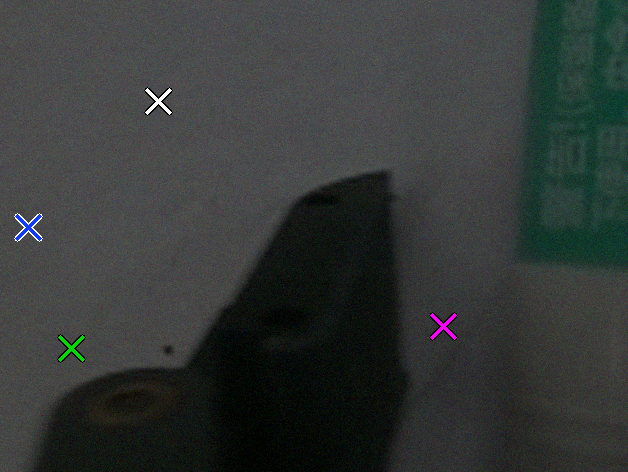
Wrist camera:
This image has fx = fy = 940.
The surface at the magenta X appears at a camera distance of 10cm.
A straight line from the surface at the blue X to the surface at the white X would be 2cm long.
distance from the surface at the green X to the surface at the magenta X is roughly 4cm
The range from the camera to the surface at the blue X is 12cm.
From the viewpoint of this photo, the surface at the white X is 11cm away.
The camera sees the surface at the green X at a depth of 11cm.
